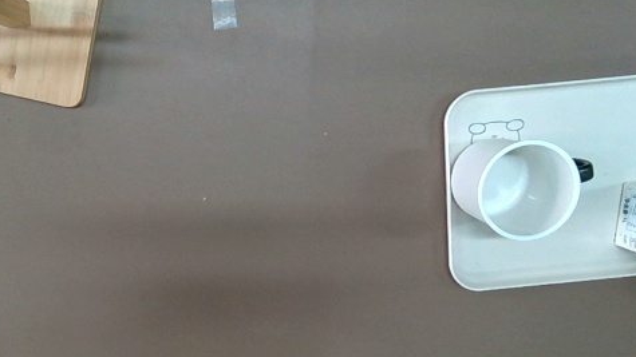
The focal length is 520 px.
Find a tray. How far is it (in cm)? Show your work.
Position in the image: (609, 121)
Edge pixels: (553, 83), (571, 281)
Span in pixels = √((571 − 553)² + (281 − 83)²) = 199 px
Physical span ≈ 22.3 cm
Depth = focal length × physical span / span in pixels = 520 × 22.3 / 199 = 58.3 cm
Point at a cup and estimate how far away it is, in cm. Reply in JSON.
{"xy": [517, 186], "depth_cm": 56.2}
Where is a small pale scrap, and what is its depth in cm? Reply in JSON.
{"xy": [222, 7], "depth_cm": 52.9}
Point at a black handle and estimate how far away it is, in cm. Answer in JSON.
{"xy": [585, 167], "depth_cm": 49.7}
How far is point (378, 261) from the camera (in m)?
0.573
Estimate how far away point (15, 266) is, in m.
0.570
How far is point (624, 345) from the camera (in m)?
0.594
